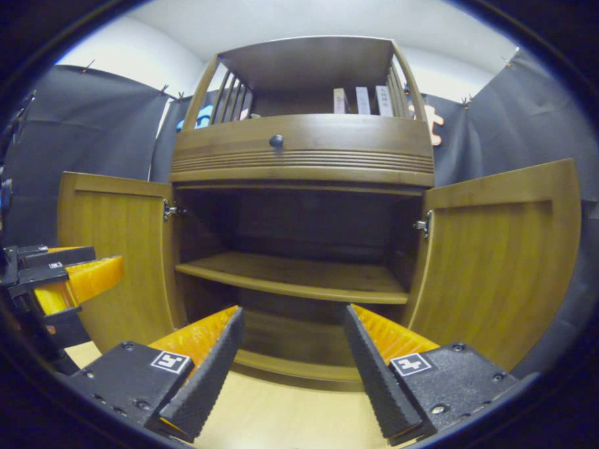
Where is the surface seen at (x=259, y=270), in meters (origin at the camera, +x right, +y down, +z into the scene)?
(-0.083, 0.108, 0.419)

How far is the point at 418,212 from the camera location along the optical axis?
1.029 feet

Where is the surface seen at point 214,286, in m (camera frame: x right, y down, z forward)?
(-0.254, 0.209, 0.570)

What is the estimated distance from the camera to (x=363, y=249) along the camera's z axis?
1.884 ft

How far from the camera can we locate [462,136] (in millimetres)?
713

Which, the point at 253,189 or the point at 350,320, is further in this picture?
the point at 253,189

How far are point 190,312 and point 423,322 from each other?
53.0 cm

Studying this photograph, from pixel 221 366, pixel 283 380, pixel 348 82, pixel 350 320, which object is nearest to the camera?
pixel 221 366

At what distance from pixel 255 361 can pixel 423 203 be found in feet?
1.70

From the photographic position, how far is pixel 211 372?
0.215 ft

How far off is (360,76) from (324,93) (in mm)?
172

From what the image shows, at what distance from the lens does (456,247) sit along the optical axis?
0.641 feet

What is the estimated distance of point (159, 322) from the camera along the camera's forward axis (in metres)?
0.34

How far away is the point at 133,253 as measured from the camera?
0.984 ft

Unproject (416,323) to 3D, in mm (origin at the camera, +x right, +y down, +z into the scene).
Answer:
(179, 170, 251)

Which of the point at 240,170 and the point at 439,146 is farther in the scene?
the point at 439,146

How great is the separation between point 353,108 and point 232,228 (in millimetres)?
579

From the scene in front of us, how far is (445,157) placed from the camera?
73.1 cm

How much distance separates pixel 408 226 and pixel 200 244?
48.2 centimetres

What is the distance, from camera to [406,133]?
28.6 centimetres

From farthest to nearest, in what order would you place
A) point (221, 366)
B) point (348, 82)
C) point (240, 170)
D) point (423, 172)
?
1. point (348, 82)
2. point (240, 170)
3. point (423, 172)
4. point (221, 366)

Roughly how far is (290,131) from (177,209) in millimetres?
302

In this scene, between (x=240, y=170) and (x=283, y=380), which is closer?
(x=240, y=170)
